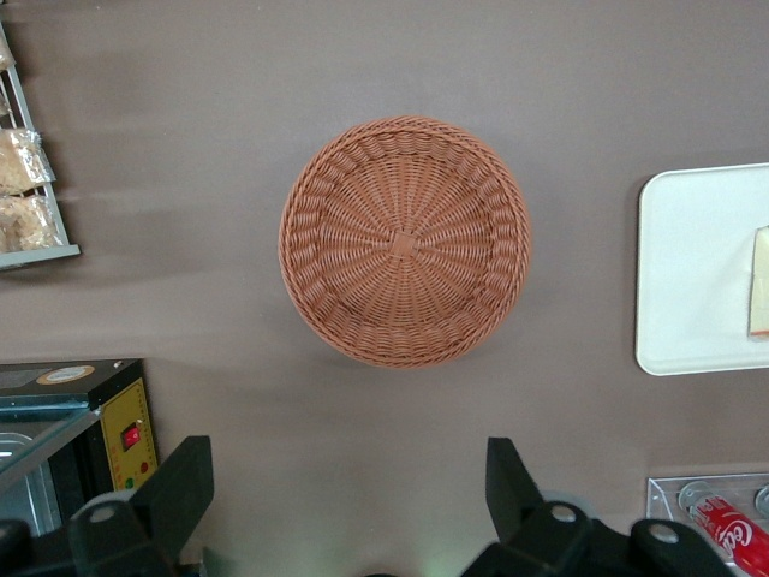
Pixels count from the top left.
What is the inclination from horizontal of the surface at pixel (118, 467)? approx. 89 deg
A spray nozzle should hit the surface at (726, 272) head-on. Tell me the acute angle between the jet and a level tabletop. approx. 90 deg
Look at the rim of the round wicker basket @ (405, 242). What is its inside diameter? approx. 272 millimeters
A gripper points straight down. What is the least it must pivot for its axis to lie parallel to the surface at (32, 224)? approx. 72 deg
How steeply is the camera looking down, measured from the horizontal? approx. 79 deg
